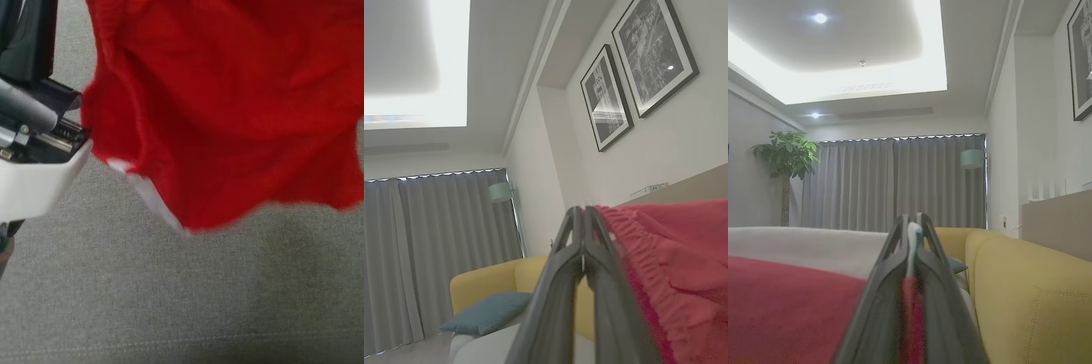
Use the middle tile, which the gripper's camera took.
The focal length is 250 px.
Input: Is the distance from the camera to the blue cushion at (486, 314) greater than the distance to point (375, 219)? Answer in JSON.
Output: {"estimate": false}
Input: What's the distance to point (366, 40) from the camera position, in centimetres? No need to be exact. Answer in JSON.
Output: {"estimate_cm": 208}
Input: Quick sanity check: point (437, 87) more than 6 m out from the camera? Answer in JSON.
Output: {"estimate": false}
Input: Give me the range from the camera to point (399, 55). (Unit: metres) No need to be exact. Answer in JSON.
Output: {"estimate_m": 2.26}
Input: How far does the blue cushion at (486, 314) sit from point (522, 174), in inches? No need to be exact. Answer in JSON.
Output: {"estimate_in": 75}
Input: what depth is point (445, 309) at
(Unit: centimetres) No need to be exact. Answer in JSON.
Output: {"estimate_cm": 324}
